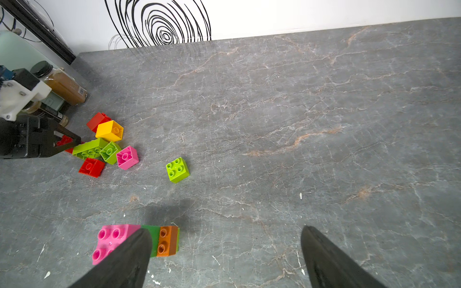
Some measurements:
Question: What width must the gripper clear to close on the pink brick @ x=127, y=156? Reply in plain English.
Answer: roughly 4.0 cm

Question: Camera-to-orange brick @ x=168, y=231 range? Reply in plain English.
Answer: Approximately 20.8 cm.

Question: Estimate the camera's range to the green brick @ x=109, y=152. Reply in plain English.
Answer: It's 34.3 cm away.

